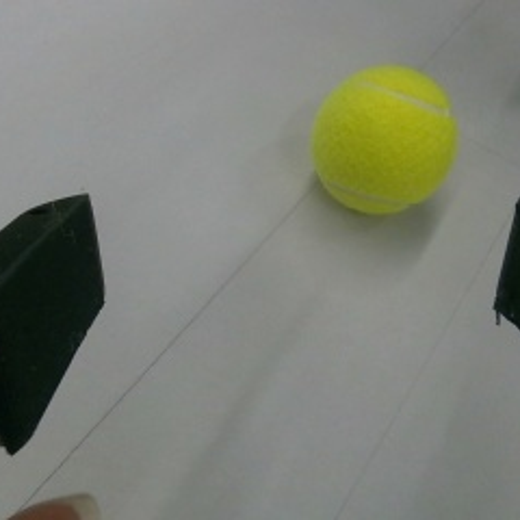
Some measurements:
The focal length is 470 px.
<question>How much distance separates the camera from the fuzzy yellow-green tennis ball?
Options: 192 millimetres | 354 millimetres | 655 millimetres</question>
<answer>192 millimetres</answer>
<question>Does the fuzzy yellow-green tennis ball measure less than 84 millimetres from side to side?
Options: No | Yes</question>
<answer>Yes</answer>
